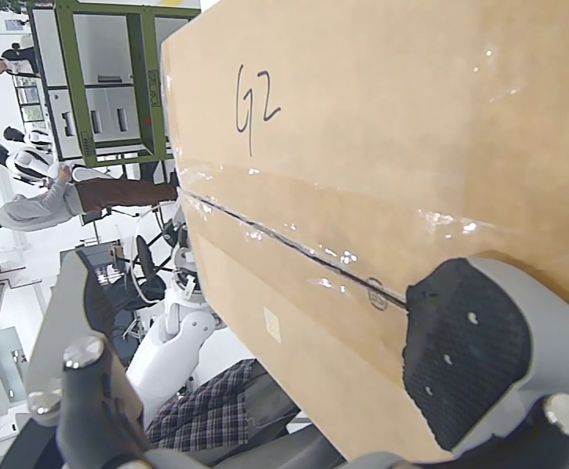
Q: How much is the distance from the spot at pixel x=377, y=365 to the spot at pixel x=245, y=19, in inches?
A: 6.8 inches
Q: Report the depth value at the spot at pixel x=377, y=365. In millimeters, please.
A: 157 millimeters
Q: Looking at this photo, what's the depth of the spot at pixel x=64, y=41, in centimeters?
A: 140.5 centimeters
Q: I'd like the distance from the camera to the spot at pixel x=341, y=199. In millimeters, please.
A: 149 millimeters
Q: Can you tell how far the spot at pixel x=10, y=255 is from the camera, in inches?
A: 200.9 inches
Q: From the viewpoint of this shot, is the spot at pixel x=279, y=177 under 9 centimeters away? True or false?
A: false
